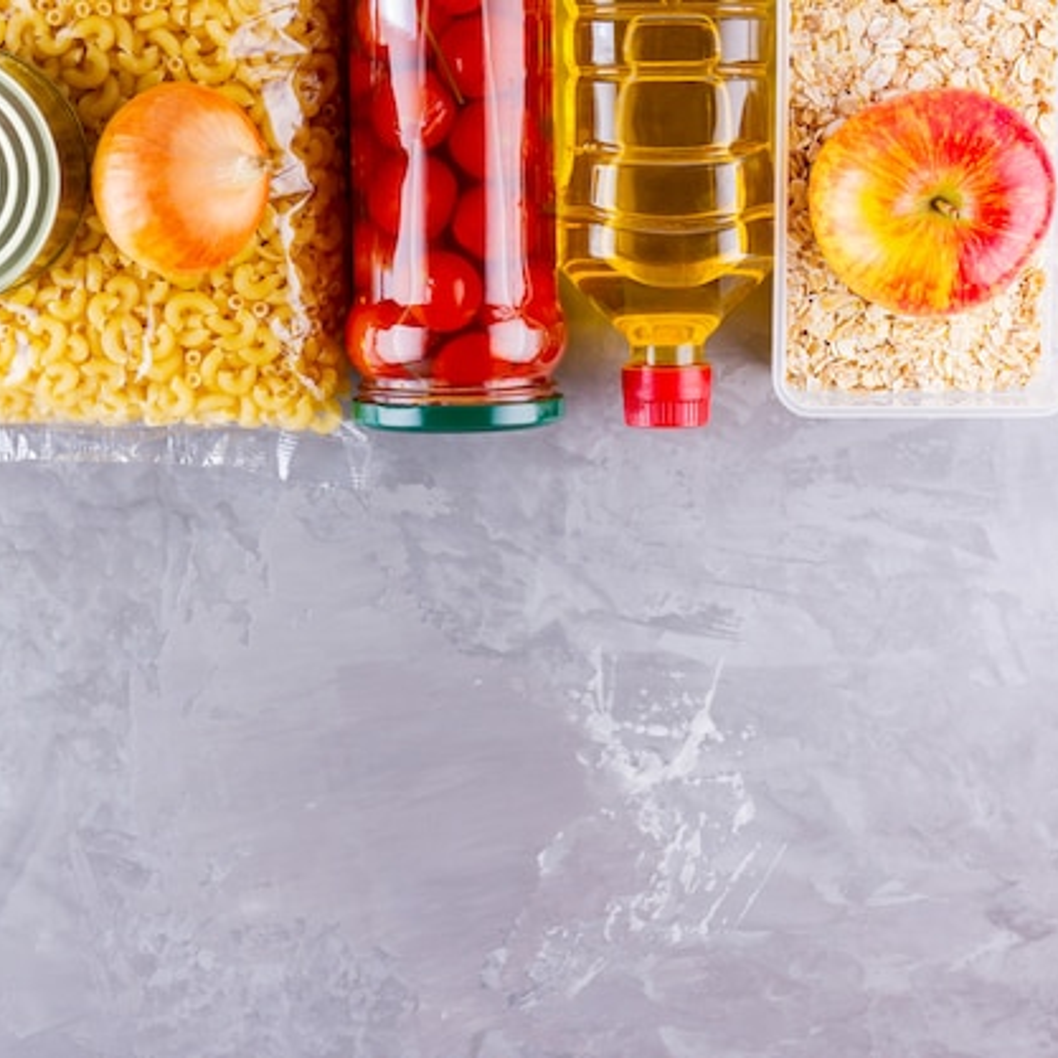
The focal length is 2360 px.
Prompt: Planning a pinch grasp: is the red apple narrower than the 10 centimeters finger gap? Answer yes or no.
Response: Yes

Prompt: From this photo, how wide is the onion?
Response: About 5.9 centimeters

